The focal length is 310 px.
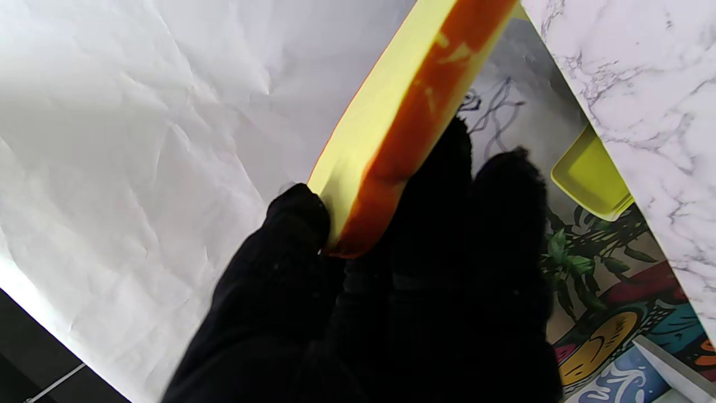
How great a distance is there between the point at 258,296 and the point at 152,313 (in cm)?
66.5

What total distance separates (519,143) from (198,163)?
0.71 m

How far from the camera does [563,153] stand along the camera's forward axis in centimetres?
69.1

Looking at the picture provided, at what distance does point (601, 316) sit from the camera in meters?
0.76

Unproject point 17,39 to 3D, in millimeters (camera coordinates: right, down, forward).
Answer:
(-640, -335, 570)

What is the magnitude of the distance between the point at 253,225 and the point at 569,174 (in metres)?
0.71

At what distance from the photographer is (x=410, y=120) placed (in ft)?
0.27

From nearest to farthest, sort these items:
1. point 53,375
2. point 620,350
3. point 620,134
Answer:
point 620,134
point 620,350
point 53,375

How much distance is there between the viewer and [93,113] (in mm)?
621

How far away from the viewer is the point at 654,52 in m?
0.27

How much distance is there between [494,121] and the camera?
69.4cm

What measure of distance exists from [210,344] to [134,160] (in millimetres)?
695

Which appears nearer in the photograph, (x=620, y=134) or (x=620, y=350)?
(x=620, y=134)

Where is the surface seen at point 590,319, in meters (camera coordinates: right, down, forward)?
(0.591, 0.261, 0.749)

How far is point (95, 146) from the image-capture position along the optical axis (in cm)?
61.4

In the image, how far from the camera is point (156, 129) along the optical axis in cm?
64.0

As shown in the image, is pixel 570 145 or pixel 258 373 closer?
pixel 258 373

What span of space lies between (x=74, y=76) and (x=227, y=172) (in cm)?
35.2

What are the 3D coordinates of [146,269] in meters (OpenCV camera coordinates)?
(-0.406, 0.109, 0.602)

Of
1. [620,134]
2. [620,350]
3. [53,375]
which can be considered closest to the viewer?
[620,134]

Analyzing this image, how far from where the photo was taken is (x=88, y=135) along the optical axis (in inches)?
24.20

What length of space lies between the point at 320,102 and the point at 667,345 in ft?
3.58
